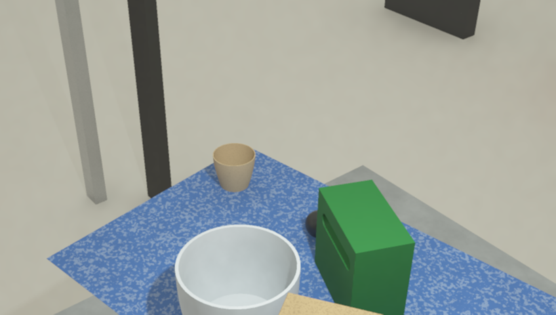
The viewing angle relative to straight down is 57 deg.
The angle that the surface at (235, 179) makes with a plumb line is 11 deg.
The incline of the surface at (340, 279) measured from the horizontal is 90 deg.
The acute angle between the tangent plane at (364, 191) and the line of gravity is 90 deg.
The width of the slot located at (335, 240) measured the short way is 0.02 m.
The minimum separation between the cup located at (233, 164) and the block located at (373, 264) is 0.20 m.
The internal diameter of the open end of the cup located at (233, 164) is 0.07 m.
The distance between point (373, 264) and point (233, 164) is 0.41 m.
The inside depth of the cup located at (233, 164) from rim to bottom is 0.05 m.
